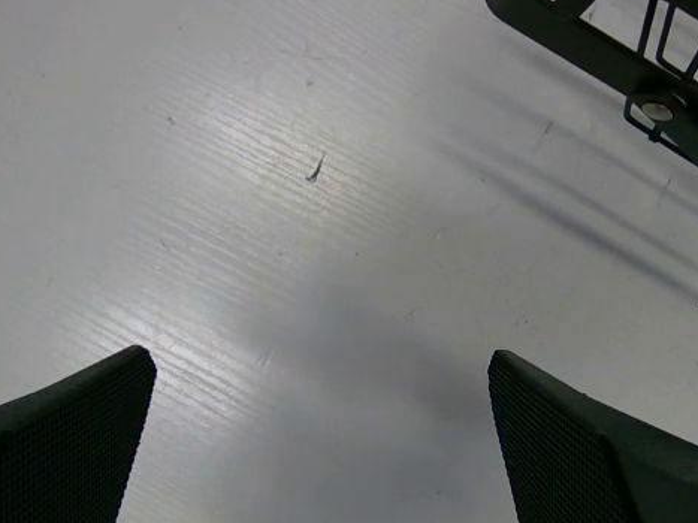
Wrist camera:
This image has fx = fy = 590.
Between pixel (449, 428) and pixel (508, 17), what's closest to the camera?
pixel (508, 17)
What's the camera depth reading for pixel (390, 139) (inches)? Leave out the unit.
10.8
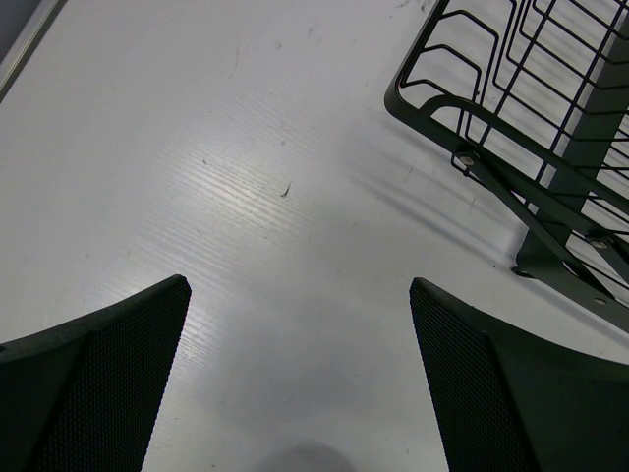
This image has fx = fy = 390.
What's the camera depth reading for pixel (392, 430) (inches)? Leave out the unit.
12.7
